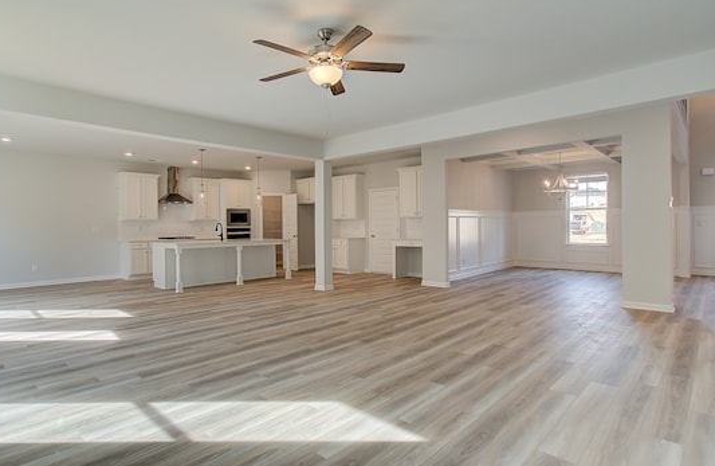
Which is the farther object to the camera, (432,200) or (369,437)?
(432,200)

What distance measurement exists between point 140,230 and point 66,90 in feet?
19.0

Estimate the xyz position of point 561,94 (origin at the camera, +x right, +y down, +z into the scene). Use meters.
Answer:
(2.41, -1.65, 4.84)

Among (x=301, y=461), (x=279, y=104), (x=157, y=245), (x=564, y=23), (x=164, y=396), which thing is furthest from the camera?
(x=157, y=245)

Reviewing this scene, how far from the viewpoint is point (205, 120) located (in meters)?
5.69

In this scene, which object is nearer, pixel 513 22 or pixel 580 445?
pixel 580 445

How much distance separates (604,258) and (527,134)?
5.07 m

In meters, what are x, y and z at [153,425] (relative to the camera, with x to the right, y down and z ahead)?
(-1.26, 1.18, 2.34)

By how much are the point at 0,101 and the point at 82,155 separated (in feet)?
16.5

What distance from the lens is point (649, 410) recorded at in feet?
8.79

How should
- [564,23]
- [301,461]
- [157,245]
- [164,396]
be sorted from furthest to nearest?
[157,245], [564,23], [164,396], [301,461]

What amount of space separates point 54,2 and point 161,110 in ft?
8.51

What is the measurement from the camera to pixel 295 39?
3386mm

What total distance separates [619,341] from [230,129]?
567cm

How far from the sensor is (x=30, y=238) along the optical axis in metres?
7.81

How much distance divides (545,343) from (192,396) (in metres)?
3.35

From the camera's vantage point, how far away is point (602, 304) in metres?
6.11

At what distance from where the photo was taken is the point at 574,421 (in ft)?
8.22

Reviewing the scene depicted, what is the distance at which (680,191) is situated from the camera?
376 inches

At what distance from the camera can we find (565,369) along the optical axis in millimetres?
3365

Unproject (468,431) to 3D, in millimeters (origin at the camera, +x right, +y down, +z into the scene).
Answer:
(639, 1153, 2344)

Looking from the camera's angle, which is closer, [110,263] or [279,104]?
[279,104]

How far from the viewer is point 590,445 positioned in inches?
88.2
